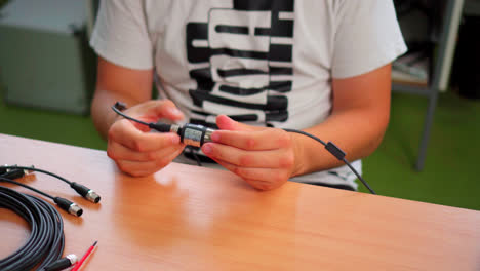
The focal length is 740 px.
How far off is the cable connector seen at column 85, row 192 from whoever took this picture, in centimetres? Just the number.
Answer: 106.1
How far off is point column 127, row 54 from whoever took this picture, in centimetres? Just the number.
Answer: 139.8
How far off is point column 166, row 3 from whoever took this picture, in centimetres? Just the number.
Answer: 134.1
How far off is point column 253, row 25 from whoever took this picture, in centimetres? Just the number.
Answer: 132.7
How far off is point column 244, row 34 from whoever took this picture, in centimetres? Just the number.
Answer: 133.7
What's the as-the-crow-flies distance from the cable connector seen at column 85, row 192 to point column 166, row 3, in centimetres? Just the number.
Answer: 43.6
